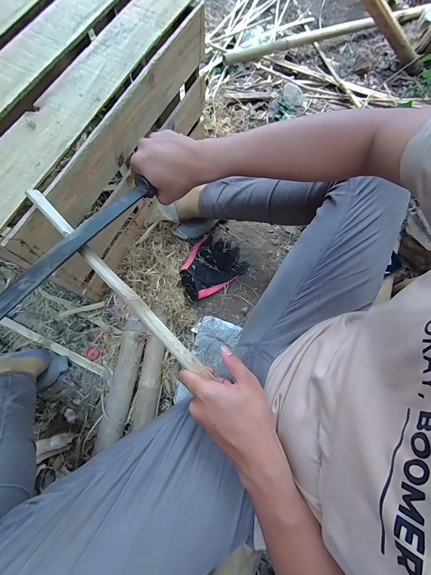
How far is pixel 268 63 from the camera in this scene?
0.921m

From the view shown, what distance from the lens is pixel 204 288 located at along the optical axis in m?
0.659

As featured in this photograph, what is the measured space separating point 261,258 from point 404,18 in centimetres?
115.1

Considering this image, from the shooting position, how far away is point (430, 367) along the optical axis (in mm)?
197

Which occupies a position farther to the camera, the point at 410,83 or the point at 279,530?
the point at 410,83

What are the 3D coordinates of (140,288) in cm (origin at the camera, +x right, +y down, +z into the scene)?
(-19.2, 0.2, 64.7)

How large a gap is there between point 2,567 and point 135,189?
41.4 centimetres

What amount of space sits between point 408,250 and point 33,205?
2.722ft

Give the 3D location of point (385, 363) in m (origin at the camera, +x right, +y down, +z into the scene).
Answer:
(0.162, 0.072, 0.241)

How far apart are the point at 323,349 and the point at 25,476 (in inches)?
17.53

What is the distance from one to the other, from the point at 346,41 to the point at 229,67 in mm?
484

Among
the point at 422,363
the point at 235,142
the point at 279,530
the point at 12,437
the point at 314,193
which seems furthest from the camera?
the point at 314,193

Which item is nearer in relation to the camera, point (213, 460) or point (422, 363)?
point (422, 363)

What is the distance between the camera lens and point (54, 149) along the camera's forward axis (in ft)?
1.244

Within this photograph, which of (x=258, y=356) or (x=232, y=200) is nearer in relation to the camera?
(x=258, y=356)

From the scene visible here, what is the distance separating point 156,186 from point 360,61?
41.89 inches

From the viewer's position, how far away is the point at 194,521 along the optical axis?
0.275 m

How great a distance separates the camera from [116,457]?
28.8 cm

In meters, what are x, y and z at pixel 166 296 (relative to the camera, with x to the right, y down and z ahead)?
(-0.122, 0.022, 0.626)

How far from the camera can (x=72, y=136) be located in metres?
0.388

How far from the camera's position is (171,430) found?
0.999 feet

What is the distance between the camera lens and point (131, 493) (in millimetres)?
260

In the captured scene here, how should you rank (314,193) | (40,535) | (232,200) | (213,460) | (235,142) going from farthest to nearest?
(232,200) → (314,193) → (235,142) → (213,460) → (40,535)
